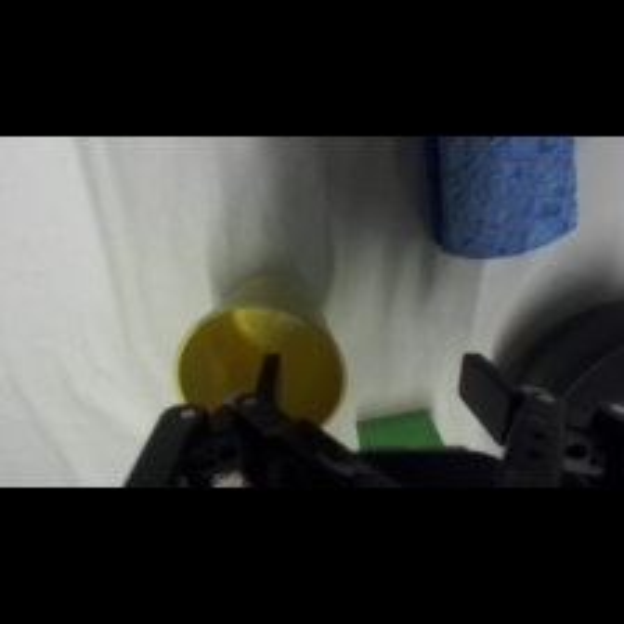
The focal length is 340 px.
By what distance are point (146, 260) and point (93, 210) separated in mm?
40

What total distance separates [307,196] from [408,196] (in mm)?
58

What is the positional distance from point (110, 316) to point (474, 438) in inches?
11.11

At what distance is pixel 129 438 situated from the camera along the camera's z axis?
0.267 m

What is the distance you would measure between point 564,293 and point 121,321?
29.2cm

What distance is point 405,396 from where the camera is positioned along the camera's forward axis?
24.9 cm

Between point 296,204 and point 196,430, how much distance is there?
0.469ft

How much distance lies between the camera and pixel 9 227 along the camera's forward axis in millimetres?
204

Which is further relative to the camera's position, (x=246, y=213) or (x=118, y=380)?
(x=118, y=380)

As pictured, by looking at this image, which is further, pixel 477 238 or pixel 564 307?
pixel 564 307

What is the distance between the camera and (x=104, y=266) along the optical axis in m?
0.213

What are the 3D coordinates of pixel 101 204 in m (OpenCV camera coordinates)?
(-0.125, -0.066, 0.199)

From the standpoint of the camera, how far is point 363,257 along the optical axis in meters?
0.209

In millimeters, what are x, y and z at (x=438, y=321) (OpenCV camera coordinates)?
(84, 4, 225)

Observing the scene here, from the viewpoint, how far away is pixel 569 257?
0.684 feet

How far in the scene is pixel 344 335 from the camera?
0.755ft

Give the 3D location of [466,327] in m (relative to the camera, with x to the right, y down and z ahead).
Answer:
(0.103, 0.007, 0.227)

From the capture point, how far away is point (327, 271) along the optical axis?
0.213 metres

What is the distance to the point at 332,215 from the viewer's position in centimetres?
20.0

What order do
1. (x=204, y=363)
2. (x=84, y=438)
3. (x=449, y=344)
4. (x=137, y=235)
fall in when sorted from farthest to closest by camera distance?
(x=84, y=438)
(x=449, y=344)
(x=137, y=235)
(x=204, y=363)

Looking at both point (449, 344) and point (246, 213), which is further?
point (449, 344)

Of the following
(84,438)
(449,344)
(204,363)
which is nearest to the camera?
(204,363)

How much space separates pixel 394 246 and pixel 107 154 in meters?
0.173
